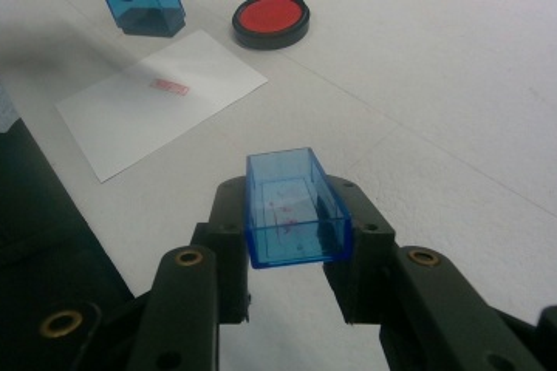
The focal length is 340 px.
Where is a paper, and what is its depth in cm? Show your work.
Position in the image: (138, 110)
Edges: (79, 143), (230, 54)
Size in pixels = sqrt((230 - 79)^2 + (143 - 54)^2) = 175 px
Actual size ≈ 14.4 cm
Depth = focal length * actual size / size in pixels = 340 * 14.4 / 175 = 28.0 cm
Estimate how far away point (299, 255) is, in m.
0.079
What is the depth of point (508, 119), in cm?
22.2
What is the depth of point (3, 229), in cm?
22.4
